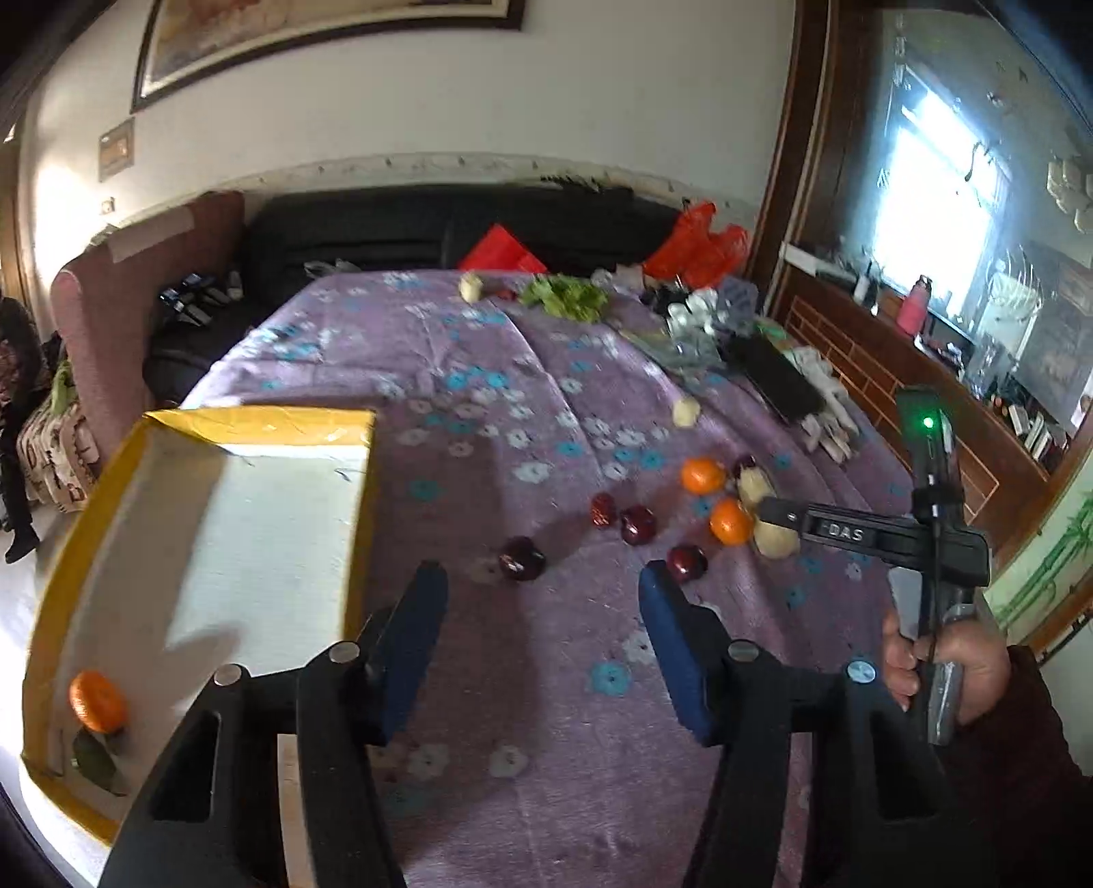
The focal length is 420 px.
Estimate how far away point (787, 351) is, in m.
0.499
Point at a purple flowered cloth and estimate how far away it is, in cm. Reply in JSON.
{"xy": [544, 759], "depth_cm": 16.7}
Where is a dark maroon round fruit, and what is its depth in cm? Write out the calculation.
Location: (521, 562)
Endpoints: (507, 542), (535, 579)
Apparent span = sqrt((535 - 507)**2 + (579 - 542)**2) = 46 px
Real span ~ 2.7 cm
Distance = focal length * real span / apparent span = 420 * 2.7 / 46 = 24.7 cm
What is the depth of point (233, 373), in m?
0.363
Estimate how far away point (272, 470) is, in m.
0.275
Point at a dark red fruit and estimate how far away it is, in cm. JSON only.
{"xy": [688, 565], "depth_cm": 25.2}
